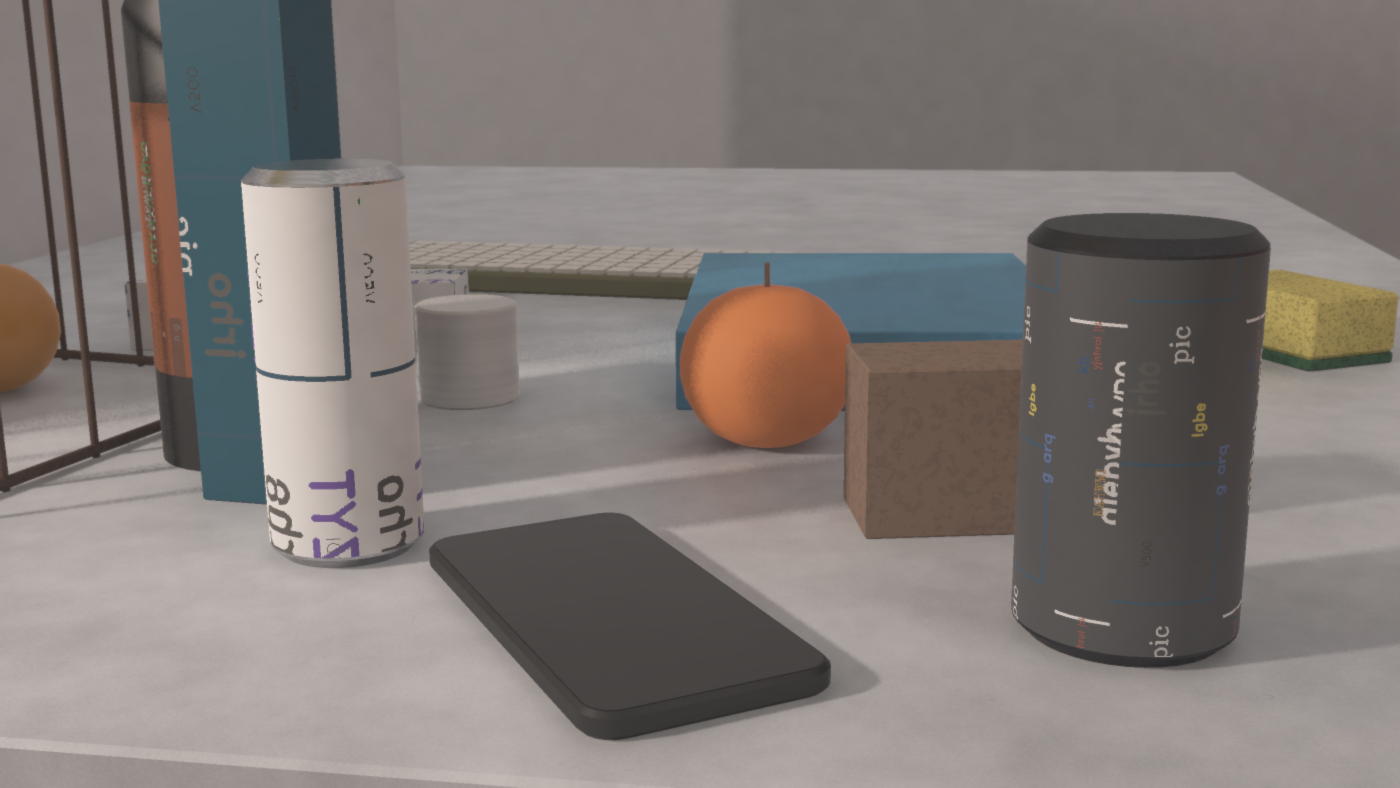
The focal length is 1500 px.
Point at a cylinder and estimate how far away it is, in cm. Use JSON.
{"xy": [467, 351], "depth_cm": 71.1}
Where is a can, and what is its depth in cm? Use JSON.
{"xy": [335, 358], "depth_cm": 48.8}
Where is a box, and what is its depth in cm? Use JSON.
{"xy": [932, 437], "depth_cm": 52.6}
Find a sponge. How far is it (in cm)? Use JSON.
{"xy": [1326, 323], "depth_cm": 78.0}
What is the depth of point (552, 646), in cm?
42.3
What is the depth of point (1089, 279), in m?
0.40
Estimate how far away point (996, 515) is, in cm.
53.4
